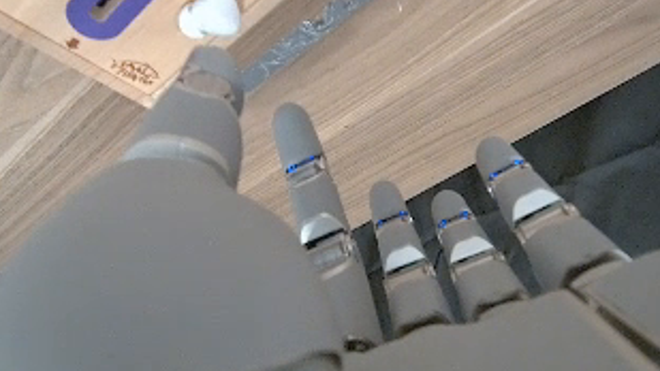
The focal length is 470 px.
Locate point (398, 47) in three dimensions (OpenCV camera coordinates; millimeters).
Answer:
(51, -93, 359)

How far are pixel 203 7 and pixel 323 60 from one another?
17.3cm

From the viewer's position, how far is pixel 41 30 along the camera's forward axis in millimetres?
177

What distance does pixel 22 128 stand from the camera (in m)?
0.331

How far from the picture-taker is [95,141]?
358 millimetres

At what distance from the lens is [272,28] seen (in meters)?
0.316

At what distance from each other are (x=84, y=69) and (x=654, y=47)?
1.529 feet

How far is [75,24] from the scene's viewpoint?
0.589 ft

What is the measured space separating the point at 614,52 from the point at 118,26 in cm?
41.4

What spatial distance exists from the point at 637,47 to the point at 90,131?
46.2cm

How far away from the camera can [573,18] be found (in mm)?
381

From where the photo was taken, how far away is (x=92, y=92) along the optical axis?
32.2 centimetres

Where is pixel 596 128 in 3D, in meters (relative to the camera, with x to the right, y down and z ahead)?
(0.270, -0.052, 0.485)

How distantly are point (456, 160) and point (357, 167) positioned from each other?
114mm

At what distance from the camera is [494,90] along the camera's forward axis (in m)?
0.430

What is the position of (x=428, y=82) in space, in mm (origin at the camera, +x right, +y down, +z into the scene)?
(81, -78, 398)

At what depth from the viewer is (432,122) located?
445mm
